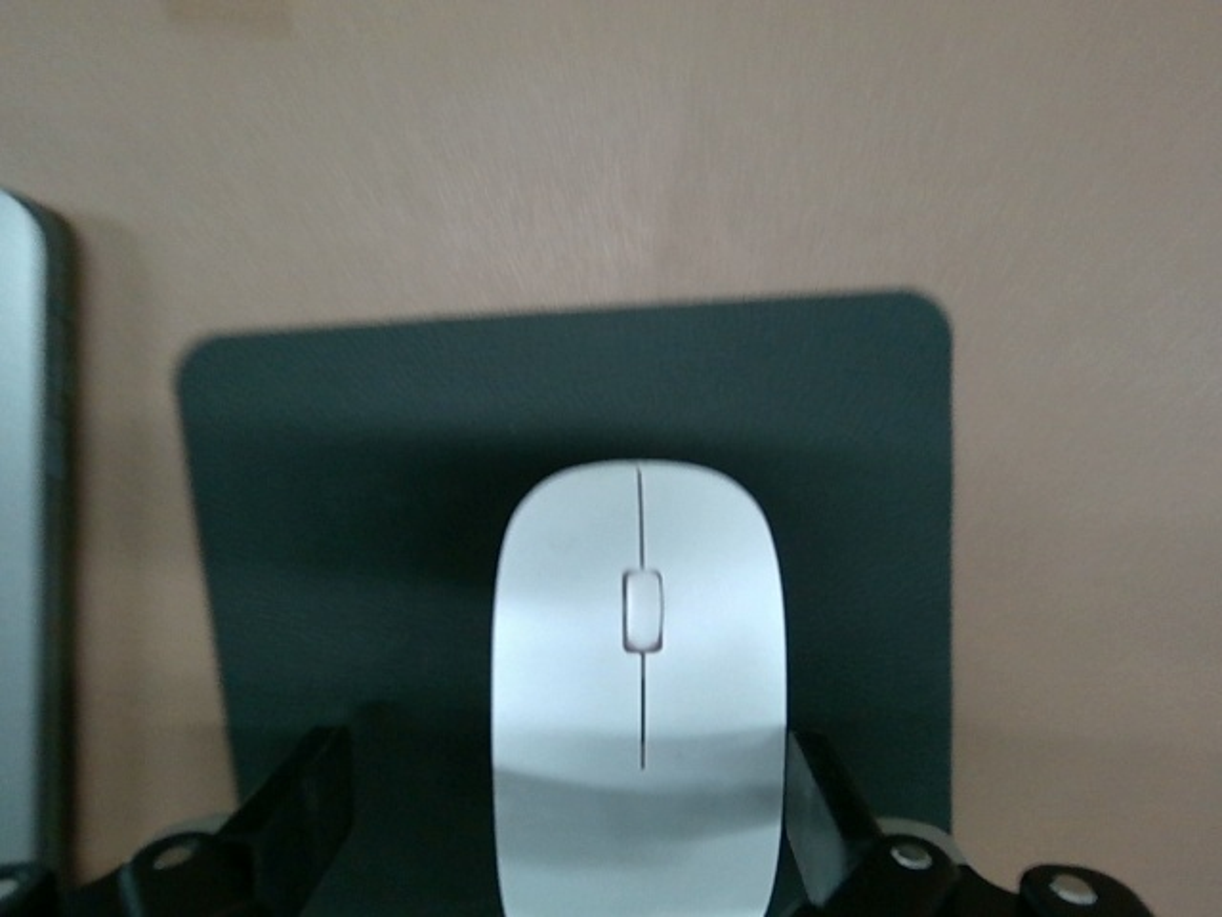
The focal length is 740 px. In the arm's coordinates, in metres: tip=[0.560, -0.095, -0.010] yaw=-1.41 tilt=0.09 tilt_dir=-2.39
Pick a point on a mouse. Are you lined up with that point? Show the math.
Mouse: at (640, 677)
Where the gripper would land: (570, 746)
Error right in the picture ~ 0.015 m
Error up in the picture ~ 0.023 m
Picture right, in the arm's axes = (cos(yaw), sin(yaw)) = (cos(-1.41), sin(-1.41)) = (0.160, -0.987)
Picture up, in the arm's axes = (-sin(yaw), cos(yaw)) = (0.987, 0.160)
Move = error right * picture right + error up * picture up = 0.015 * (0.160, -0.987) + 0.023 * (0.987, 0.160) = (0.025, -0.011) m
Goal = tip + move = (0.560, -0.095) + (0.025, -0.011) = (0.585, -0.106) m
Length of the move = sqrt(0.025**2 + (-0.011)**2) = 0.027 m
Lined up (within 0.02 m)? 0.027 >= 0.02, so no
